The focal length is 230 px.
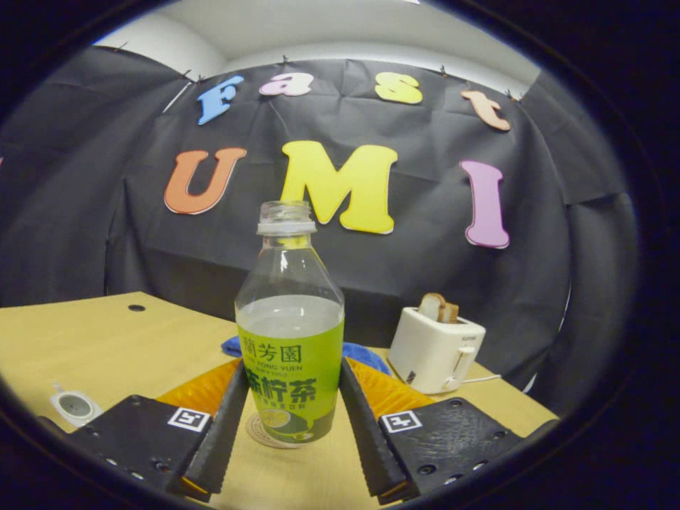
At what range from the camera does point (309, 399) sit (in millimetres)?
106

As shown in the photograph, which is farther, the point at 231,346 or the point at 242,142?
the point at 242,142

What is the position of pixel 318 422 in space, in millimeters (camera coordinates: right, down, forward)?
(-7, 128, 114)

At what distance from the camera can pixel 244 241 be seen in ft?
2.012

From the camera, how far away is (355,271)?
0.593 meters

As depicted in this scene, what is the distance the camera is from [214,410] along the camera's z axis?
64 mm

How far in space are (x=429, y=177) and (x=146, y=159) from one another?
3.920 feet

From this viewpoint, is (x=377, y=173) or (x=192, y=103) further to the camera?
(x=192, y=103)

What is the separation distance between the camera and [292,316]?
0.102 metres

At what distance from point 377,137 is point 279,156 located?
327 mm

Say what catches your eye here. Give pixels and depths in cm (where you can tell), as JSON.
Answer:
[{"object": "white teapot", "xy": [75, 407]}, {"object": "uncapped water bottle", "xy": [290, 340]}, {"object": "white toaster", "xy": [436, 348], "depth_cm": 35.3}]

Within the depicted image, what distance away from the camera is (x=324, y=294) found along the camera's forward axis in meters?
0.114

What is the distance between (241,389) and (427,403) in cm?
9.9

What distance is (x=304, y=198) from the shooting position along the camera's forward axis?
624 millimetres

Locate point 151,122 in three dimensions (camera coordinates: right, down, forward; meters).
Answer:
(-0.888, -0.789, 0.644)

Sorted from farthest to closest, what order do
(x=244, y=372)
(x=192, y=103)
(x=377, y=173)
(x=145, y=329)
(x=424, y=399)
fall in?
(x=192, y=103)
(x=377, y=173)
(x=145, y=329)
(x=244, y=372)
(x=424, y=399)

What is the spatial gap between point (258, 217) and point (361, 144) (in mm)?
414

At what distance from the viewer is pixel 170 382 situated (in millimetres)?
228
